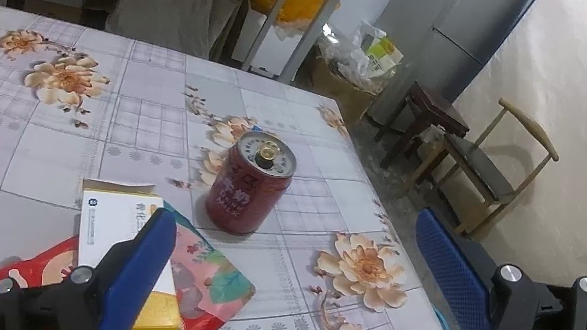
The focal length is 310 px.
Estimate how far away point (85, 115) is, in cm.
31.2
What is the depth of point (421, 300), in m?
0.342
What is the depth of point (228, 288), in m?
0.236
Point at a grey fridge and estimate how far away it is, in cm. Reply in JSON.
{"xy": [464, 6], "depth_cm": 162.5}
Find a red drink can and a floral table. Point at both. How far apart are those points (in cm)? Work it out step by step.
Red drink can: pixel (251, 189), depth ~ 26.8 cm
Floral table: pixel (41, 138), depth ~ 25.1 cm
Difference across the image ~ 23.6 cm
Depth difference = 26.8 - 25.1 = 1.7 cm
Total distance = sqrt(difference across the image**2 + depth difference**2) = sqrt(23.6**2 + 1.7**2) = 23.7 cm
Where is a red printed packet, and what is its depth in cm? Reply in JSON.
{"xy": [204, 286], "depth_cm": 22.7}
